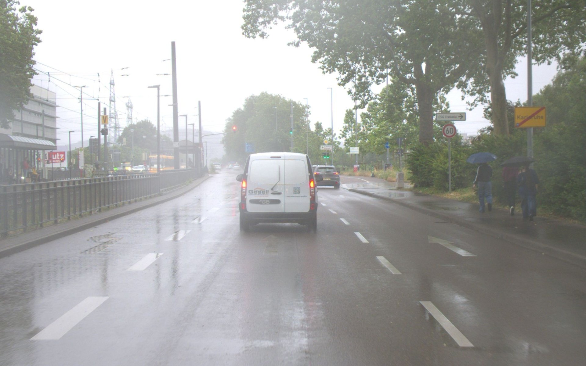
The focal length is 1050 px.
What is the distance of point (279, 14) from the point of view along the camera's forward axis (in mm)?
51877

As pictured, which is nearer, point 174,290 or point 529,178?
point 174,290

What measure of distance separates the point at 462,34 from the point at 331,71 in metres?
18.3

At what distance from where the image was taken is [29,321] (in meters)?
8.54

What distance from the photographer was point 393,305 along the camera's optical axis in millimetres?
10081

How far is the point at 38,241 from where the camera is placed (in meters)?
17.8

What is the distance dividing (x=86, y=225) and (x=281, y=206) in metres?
4.30

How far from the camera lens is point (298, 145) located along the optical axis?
22543 mm

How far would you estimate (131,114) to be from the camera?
44285mm

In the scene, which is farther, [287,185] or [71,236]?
[287,185]

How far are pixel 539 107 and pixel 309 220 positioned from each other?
35.1 ft

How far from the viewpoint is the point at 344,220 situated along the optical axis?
26415mm

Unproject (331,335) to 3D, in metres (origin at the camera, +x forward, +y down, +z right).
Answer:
(8.27, 1.22, 0.32)

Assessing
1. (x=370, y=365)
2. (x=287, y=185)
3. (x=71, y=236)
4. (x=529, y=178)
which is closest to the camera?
(x=370, y=365)

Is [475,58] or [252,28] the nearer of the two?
[475,58]

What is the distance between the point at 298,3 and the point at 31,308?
40913 mm

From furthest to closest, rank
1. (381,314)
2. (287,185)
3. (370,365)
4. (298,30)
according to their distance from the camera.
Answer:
(298,30) → (287,185) → (381,314) → (370,365)

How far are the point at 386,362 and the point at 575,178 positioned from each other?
20.1 m

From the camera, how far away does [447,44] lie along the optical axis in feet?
142

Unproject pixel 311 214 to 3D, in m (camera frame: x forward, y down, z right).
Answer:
(22.32, 0.75, 0.44)

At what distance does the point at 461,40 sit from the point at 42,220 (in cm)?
2366

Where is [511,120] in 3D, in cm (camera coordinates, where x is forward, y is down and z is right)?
(3581, -200, 756)

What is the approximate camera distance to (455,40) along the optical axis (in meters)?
40.7
